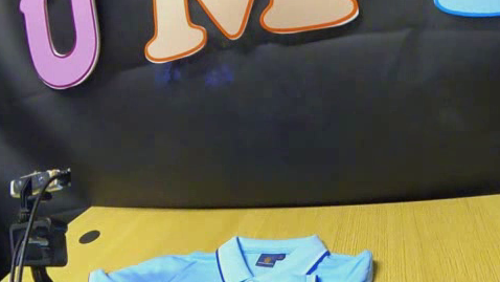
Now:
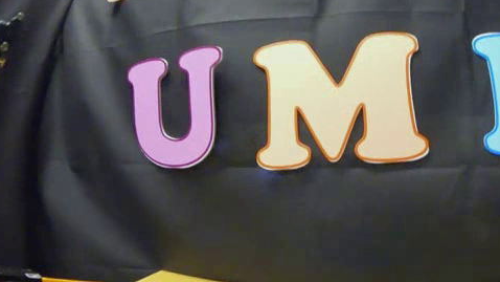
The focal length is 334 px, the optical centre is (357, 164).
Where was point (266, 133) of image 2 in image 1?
[153, 22]
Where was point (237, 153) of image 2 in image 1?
[127, 54]
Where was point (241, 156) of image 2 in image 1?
[131, 56]
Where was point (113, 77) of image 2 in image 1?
[9, 14]
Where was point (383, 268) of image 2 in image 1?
[319, 171]
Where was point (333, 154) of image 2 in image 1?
[234, 30]
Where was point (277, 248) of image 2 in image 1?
[192, 160]
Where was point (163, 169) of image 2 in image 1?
[60, 91]
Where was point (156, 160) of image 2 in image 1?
[51, 84]
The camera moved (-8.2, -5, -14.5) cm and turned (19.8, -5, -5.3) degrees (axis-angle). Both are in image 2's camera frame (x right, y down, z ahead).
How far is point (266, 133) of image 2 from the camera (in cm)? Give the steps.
Same point in image 1: (153, 22)
Lens distortion: too large to triangulate
Depth ≈ 67.5 cm
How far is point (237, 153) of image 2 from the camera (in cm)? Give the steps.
Same point in image 1: (127, 54)
Lens distortion: too large to triangulate
Depth ≈ 68.2 cm
